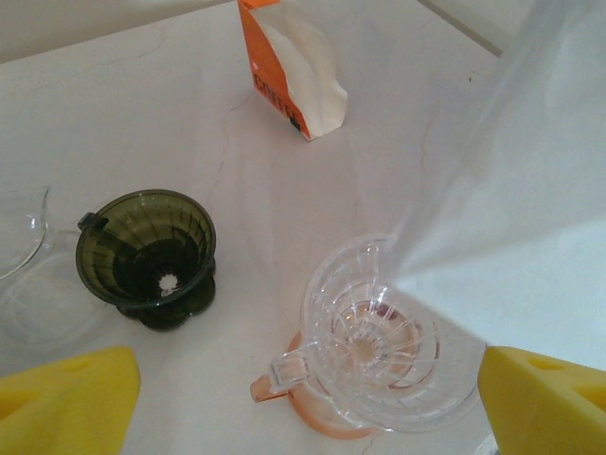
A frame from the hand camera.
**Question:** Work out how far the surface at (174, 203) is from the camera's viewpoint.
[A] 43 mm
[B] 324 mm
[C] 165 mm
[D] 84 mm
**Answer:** [B] 324 mm

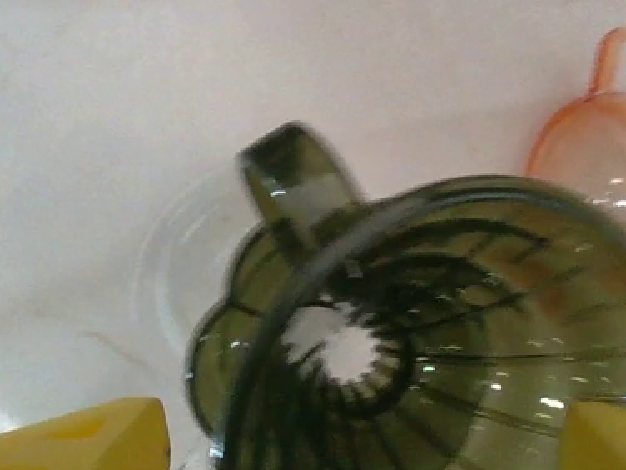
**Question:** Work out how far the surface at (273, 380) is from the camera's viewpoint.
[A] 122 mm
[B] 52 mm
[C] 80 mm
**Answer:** [A] 122 mm

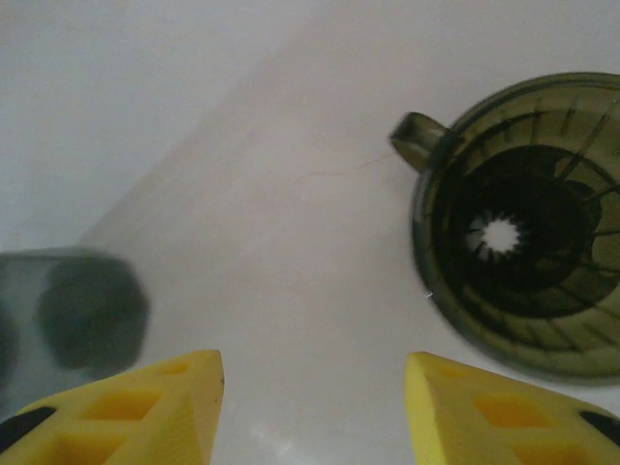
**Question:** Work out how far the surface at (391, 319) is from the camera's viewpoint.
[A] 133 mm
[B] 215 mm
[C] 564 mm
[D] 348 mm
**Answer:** [B] 215 mm

